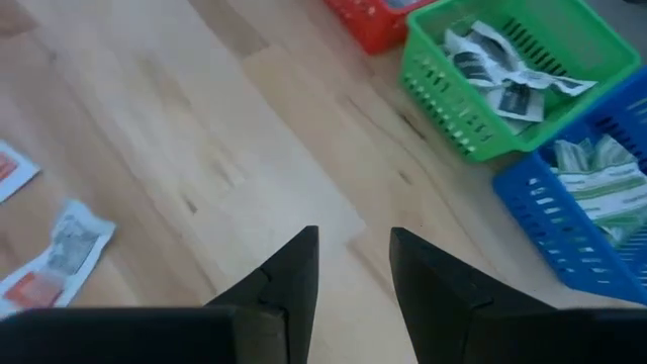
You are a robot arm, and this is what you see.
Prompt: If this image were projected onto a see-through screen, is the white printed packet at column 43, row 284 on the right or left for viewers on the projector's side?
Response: left

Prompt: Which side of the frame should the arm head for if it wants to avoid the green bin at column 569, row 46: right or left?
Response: left

